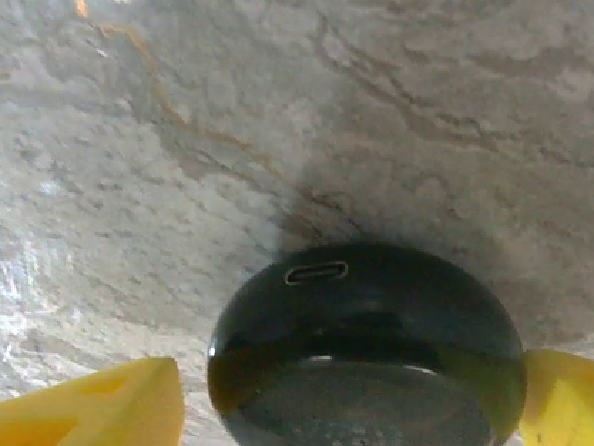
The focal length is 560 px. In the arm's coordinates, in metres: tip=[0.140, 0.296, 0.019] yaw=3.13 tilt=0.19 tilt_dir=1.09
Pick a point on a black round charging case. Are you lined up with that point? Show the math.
Black round charging case: pixel (368, 362)
Spot straight below the gripper: (350, 380)
Offset right in the picture: about 0.004 m
Offset up in the picture: about 0.021 m
Picture right, in the arm's axes = (cos(yaw), sin(yaw)) = (cos(3.13), sin(3.13)) = (-1.000, 0.012)
Picture up, in the arm's axes = (-sin(yaw), cos(yaw)) = (-0.012, -1.000)
Move = offset right * picture right + offset up * picture up = 0.004 * (-1.000, 0.012) + 0.021 * (-0.012, -1.000) = (-0.004, -0.021) m
Target = tip + move = (0.140, 0.296) + (-0.004, -0.021) = (0.136, 0.275) m
Length of the move = sqrt((-0.004)^2 + (-0.021)^2) = 0.021 m
Lined up (within 0.02 m)? 0.021 >= 0.02, so no
